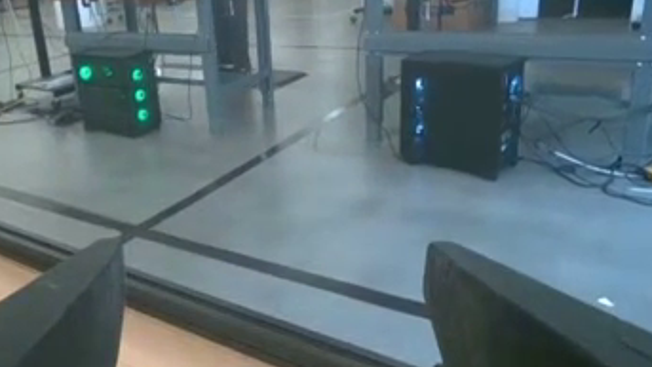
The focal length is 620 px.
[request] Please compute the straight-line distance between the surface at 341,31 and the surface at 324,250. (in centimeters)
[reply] 234.6cm
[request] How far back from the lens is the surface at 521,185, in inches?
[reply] 98.7in
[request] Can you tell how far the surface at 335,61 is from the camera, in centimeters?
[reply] 392.9cm
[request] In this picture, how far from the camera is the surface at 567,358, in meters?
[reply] 0.077m
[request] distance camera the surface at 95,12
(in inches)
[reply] 130.3in
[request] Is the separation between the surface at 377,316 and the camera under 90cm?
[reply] nope
